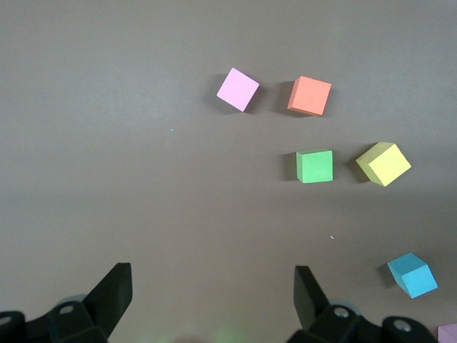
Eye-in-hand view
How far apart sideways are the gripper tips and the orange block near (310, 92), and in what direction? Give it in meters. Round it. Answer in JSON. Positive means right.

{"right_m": 0.16}

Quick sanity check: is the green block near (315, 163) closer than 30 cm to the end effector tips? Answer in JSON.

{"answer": false}

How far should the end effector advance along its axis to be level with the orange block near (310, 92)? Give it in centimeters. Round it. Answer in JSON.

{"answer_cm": 37}

